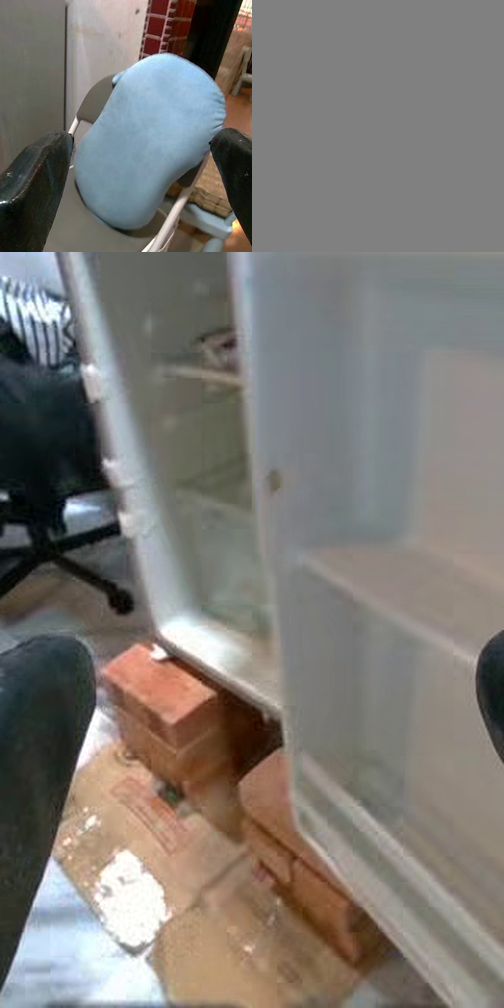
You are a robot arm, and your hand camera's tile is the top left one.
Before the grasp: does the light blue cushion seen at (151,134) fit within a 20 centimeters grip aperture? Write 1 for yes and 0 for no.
0
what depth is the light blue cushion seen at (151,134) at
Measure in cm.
49.2
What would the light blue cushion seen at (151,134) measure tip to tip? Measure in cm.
43.7
